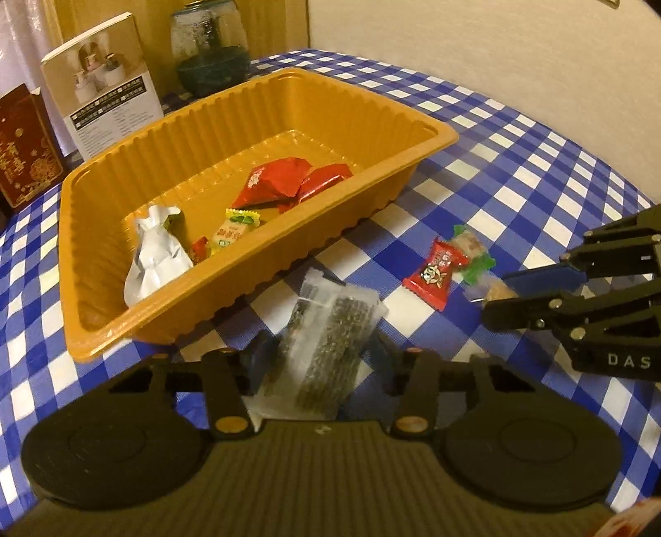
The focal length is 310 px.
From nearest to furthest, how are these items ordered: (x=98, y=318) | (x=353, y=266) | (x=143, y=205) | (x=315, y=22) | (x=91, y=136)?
(x=98, y=318) → (x=353, y=266) → (x=143, y=205) → (x=91, y=136) → (x=315, y=22)

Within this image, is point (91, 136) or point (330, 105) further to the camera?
point (91, 136)

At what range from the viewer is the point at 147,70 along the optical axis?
0.30 metres

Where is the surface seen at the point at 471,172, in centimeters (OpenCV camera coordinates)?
(14.6, -8.8, 26.9)

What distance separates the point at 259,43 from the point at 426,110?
404 millimetres

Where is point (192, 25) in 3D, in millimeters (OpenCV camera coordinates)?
(-190, -345, 322)

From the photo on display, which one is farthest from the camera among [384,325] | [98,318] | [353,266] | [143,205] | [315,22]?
[315,22]

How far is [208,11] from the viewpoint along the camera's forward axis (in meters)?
0.32

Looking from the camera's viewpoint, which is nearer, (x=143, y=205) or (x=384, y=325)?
(x=384, y=325)

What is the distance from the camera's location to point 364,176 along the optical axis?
0.536 ft

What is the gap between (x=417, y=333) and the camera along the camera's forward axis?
0.17 m

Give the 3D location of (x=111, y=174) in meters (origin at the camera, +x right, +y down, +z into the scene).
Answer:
(-0.195, -0.080, 0.228)

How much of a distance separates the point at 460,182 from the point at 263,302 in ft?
0.67

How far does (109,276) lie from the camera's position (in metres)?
0.17

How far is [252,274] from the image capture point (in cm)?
17.4

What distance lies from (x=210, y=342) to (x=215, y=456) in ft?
0.44

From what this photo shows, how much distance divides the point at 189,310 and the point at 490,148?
1.119 ft

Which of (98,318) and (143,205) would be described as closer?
(98,318)

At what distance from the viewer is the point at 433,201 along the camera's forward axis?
243 mm

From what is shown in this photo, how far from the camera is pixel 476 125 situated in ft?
1.09

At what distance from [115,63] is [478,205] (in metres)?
0.44

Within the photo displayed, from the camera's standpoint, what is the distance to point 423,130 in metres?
0.21

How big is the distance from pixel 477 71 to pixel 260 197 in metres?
0.43
